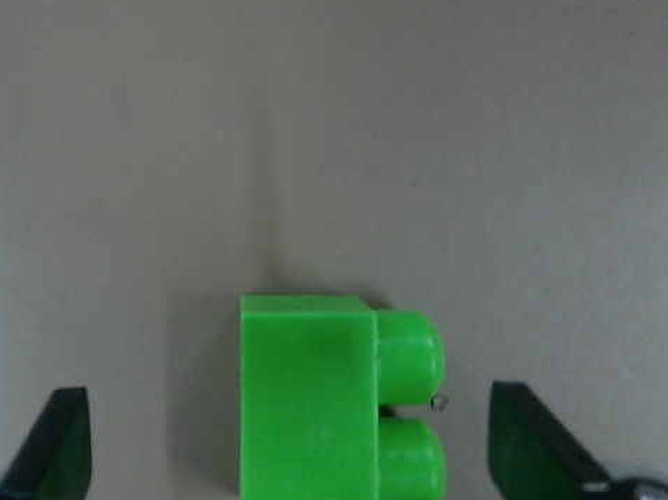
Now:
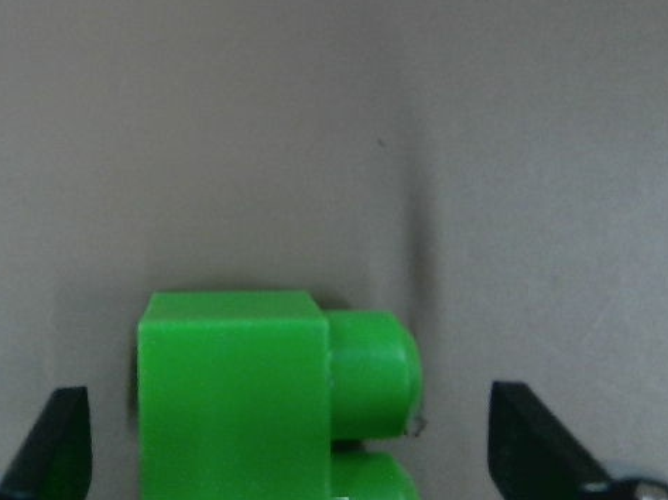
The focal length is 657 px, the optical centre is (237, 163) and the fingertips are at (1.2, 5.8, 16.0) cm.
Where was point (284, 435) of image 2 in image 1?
[345, 399]
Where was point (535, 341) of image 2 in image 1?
[533, 337]
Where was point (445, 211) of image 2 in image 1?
[462, 235]
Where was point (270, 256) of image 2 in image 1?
[330, 268]
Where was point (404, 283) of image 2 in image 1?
[432, 289]
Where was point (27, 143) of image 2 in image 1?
[149, 181]
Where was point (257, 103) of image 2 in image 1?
[320, 153]
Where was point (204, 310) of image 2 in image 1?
[285, 307]
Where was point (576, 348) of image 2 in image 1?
[565, 342]
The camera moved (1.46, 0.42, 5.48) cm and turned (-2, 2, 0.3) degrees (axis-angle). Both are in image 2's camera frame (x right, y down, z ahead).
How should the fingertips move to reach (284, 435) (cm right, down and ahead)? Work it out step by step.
Same point in image 1: (345, 399)
Lens distortion: small
With the camera's turn undone = (345, 399) rotated by (2, -2, -0.3) degrees = (322, 372)
Shift in y = 372 - 435 = -63 px
Pixels from centre = 372 - 163 = 209 px
Depth = (focal length * move down - pixels from centre * move ahead) / shift = (657 * 0.42 - 209 * 5.48) / (-63) = (275.94 - 1145.32) / (-63) = -869.38 / (-63) = 13.8 cm
Right of the camera = (x - centre x) * depth / focal length = (284 - 237) * 13.8 / 657 = 1.0 cm
Down from the camera = (y - centre y) * depth / focal length = (435 - 163) * 13.8 / 657 = 5.7 cm
From the fingertips = (right, down, depth) - fingertips = (1.0, 5.7, 13.8) - (1.2, 5.8, 16.0) = (-0.2, -0.1, -2.2) cm
Is that point where the fingertips would close? yes
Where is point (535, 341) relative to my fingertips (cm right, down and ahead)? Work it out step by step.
Same point in image 1: (533, 337)
Lens distortion: small
With the camera's turn undone = (533, 337) rotated by (2, -2, -0.3) degrees = (504, 309)
Shift in y = 309 - 341 = -32 px
Pixels from centre = 309 - 163 = 146 px
Depth = (focal length * move down - pixels from centre * move ahead) / shift = (657 * 0.42 - 146 * 5.48) / (-32) = (275.94 - 800.08) / (-32) = -524.14 / (-32) = 16.4 cm
Right of the camera = (x - centre x) * depth / focal length = (535 - 237) * 16.4 / 657 = 7.4 cm
Down from the camera = (y - centre y) * depth / focal length = (341 - 163) * 16.4 / 657 = 4.4 cm
From the fingertips = (right, down, depth) - fingertips = (7.4, 4.4, 16.4) - (1.2, 5.8, 16.0) = (6.2, -1.4, 0.4) cm
Is that point where the fingertips would close? no
